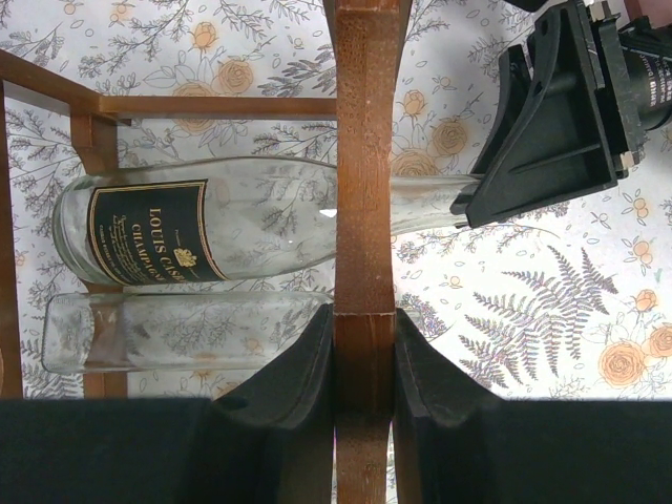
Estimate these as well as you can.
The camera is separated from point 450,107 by 13.9 inches.
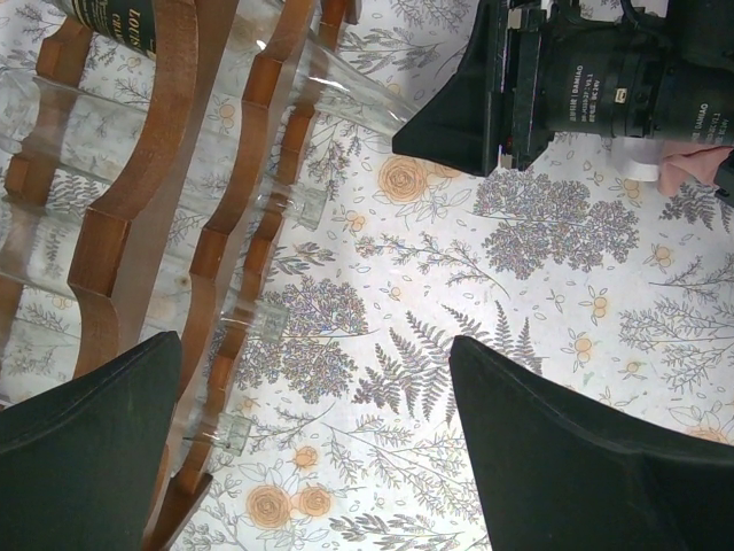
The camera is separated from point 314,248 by 16.2 inches.
